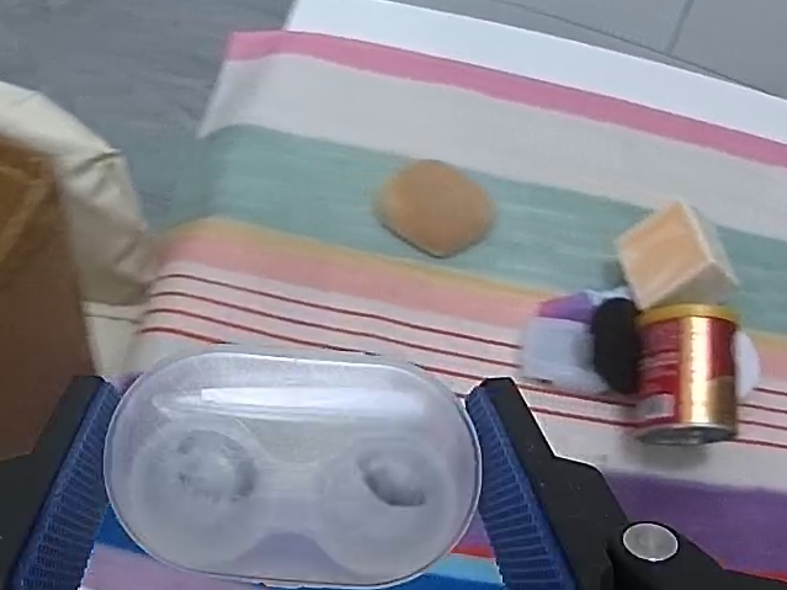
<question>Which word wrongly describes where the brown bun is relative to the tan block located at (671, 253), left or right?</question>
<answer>right</answer>
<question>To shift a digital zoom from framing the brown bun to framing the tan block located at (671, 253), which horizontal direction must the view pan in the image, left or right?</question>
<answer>right</answer>
